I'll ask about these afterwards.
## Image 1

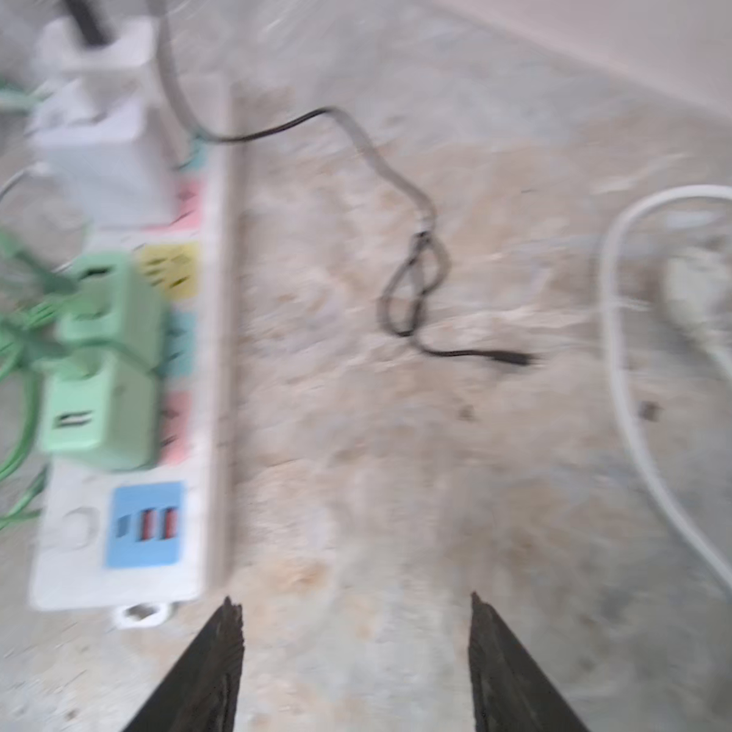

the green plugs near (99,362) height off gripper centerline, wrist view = 2.4 centimeters up
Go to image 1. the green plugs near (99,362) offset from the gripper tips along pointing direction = 9.2 centimeters
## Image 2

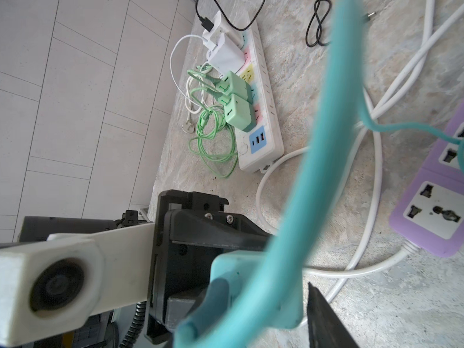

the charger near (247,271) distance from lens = 9.4 centimeters
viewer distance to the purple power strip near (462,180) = 15.2 centimeters
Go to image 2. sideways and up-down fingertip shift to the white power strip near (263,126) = 0.9 centimeters to the right, then 2.8 centimeters up
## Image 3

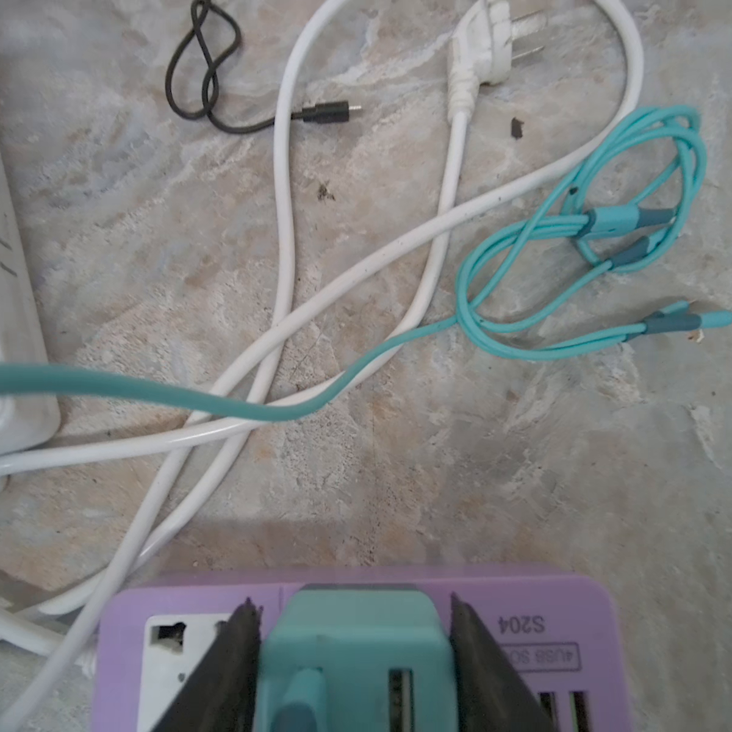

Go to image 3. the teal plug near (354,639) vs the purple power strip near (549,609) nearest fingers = The teal plug
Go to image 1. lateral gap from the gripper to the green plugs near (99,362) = 9.9 centimeters to the left
